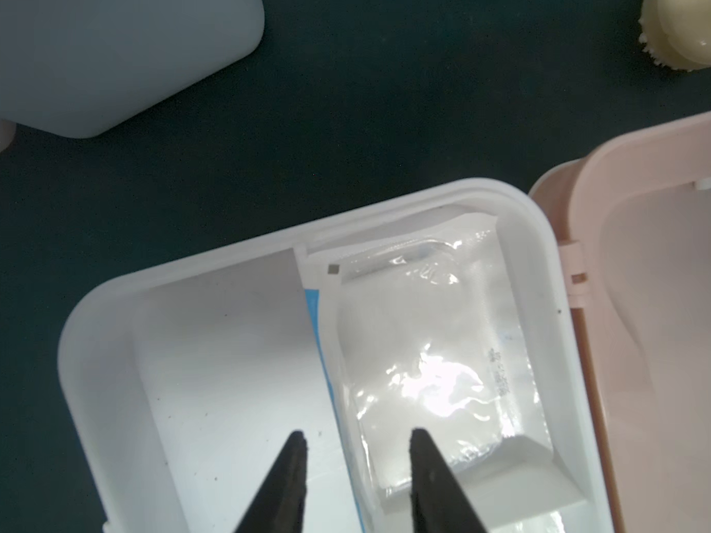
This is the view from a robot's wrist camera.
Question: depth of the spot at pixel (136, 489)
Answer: 4.8 inches

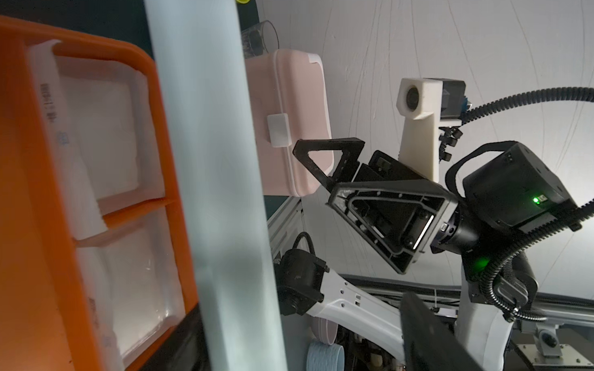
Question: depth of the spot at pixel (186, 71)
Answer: 2.5 inches

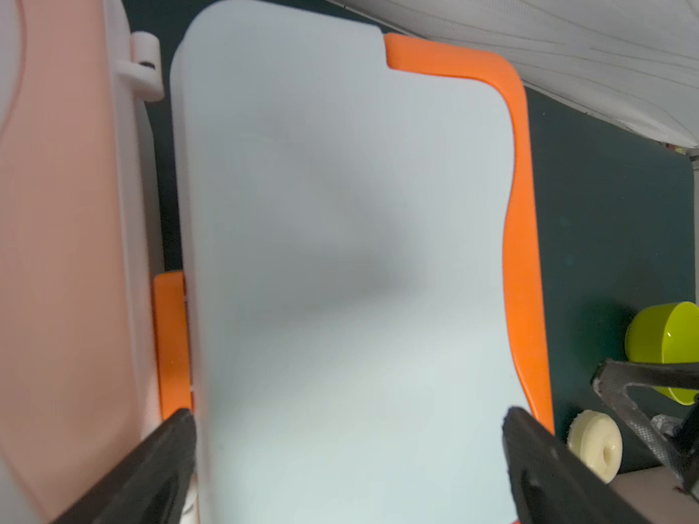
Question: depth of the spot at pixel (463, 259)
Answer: 5.5 inches

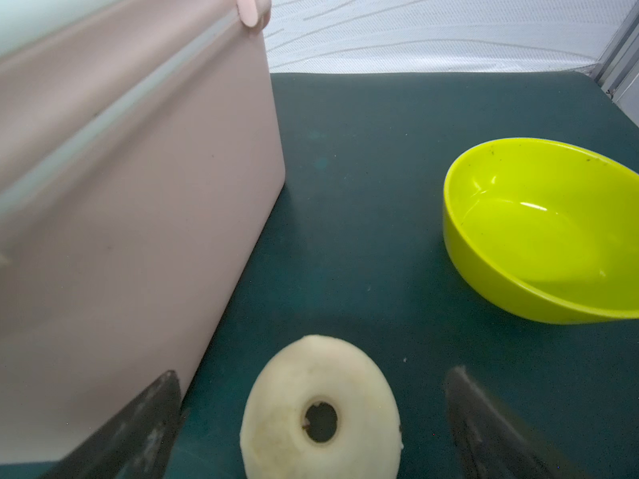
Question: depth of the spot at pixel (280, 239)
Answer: 8.4 inches

